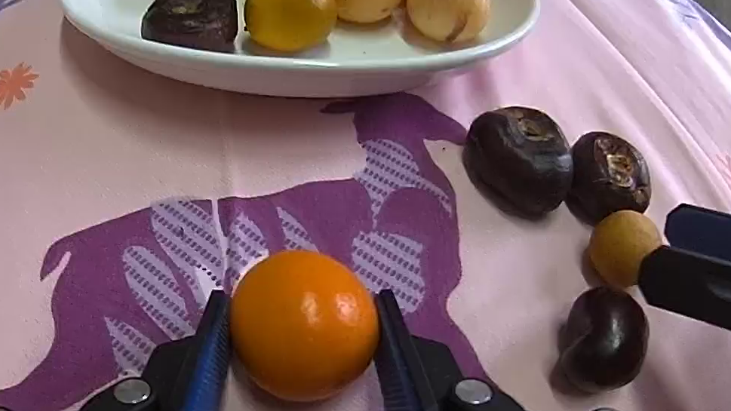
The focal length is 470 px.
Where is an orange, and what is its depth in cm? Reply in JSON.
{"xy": [303, 318], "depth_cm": 9.9}
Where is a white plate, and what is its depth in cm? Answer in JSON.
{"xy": [416, 59], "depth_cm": 14.7}
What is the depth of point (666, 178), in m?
0.172
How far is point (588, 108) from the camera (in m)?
0.201
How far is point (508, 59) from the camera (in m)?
0.221
